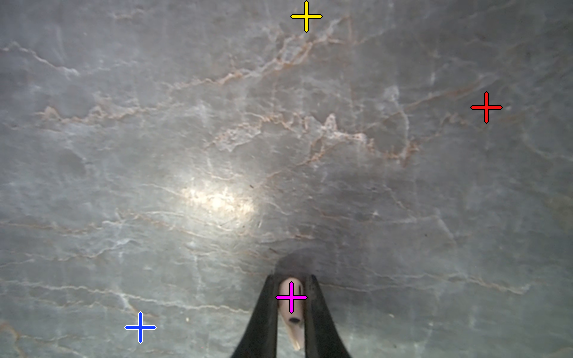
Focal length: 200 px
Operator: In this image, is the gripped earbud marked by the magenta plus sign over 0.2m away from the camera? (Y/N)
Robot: N
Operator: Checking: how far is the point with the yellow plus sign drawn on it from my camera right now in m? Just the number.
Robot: 0.075
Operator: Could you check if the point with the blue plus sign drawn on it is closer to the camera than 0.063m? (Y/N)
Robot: N
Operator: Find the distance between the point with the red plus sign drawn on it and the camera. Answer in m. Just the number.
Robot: 0.076
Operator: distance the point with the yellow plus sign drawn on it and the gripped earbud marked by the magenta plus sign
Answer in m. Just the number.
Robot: 0.109
